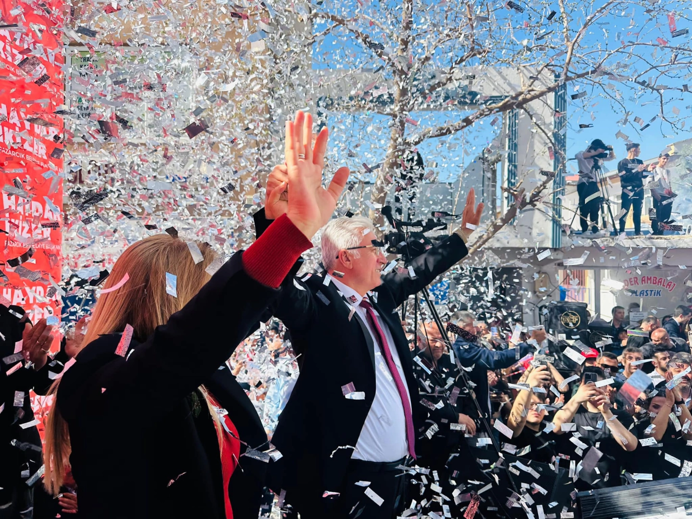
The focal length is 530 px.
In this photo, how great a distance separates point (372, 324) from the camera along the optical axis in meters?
2.33

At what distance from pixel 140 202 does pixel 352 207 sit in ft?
4.16

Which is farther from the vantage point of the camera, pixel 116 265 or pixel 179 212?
pixel 179 212

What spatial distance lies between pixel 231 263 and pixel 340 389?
1380 millimetres

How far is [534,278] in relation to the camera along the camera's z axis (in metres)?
3.41

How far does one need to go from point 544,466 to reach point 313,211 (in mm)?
2398

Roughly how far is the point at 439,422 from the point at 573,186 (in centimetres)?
170

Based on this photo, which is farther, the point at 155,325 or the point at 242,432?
the point at 242,432

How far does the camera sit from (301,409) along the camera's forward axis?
211cm

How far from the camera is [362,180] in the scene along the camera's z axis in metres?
3.19

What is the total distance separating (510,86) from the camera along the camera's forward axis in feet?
10.4

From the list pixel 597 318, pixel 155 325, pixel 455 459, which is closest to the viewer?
pixel 155 325

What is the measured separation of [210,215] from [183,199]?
0.18 metres

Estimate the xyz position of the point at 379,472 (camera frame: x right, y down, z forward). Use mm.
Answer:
(133, 851, 2098)

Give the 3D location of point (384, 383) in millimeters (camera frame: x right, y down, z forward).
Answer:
(162, 521, 2205)

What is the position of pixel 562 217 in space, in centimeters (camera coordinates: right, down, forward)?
(134, -26, 324)

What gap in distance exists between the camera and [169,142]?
3004mm

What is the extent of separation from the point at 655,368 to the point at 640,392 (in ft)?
0.71

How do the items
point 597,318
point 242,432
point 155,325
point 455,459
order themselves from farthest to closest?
point 597,318, point 455,459, point 242,432, point 155,325

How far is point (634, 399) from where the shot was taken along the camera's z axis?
2990mm

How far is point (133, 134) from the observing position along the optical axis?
9.80 ft

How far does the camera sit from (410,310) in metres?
3.32

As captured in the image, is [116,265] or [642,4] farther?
[642,4]
